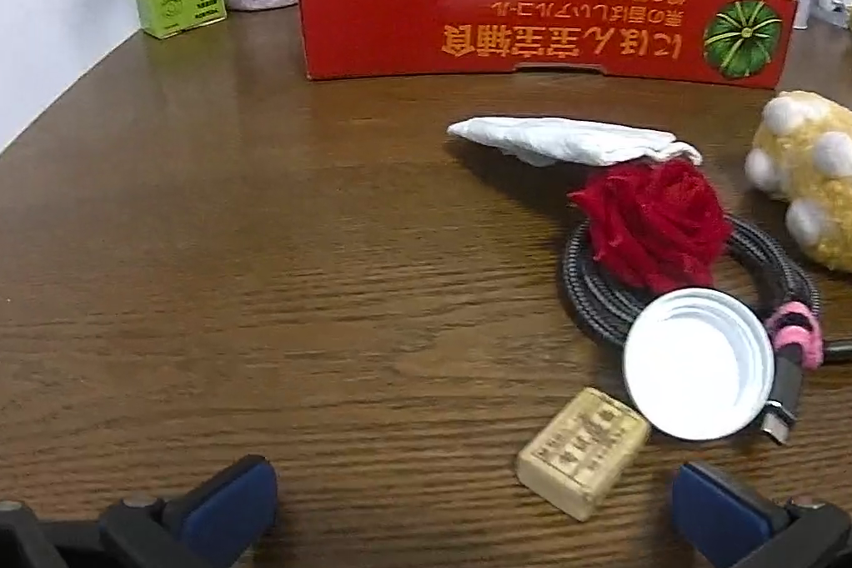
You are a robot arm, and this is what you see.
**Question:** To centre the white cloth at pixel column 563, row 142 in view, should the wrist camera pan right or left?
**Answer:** Right.

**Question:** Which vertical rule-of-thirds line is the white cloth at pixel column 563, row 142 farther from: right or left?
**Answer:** Left.

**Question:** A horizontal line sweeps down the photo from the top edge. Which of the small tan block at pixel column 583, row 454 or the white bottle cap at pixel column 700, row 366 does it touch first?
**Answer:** The white bottle cap.

